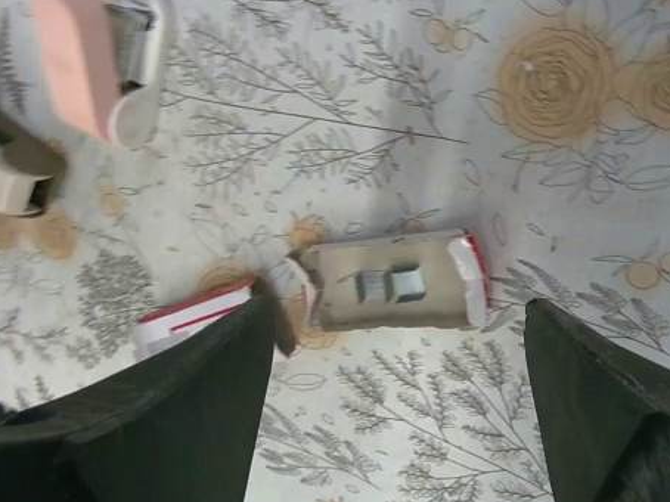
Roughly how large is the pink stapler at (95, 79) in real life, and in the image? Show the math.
True size ≈ 5.1 cm
Opposite edges: (90, 133), (103, 3)
Apparent size = √((103 − 90)² + (133 − 3)²) = 131 px
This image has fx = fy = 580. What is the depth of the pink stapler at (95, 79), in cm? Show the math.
Depth = focal length × true size ÷ apparent size = 580 × 5.1 ÷ 131 = 22.6 cm
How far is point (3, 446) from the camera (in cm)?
4.9
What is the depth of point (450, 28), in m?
0.213
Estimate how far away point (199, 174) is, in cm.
25.9
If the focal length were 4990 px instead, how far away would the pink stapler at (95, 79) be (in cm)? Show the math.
Depth = focal length × true size ÷ apparent size = 4990 × 5.1 ÷ 131 = 194.3 cm
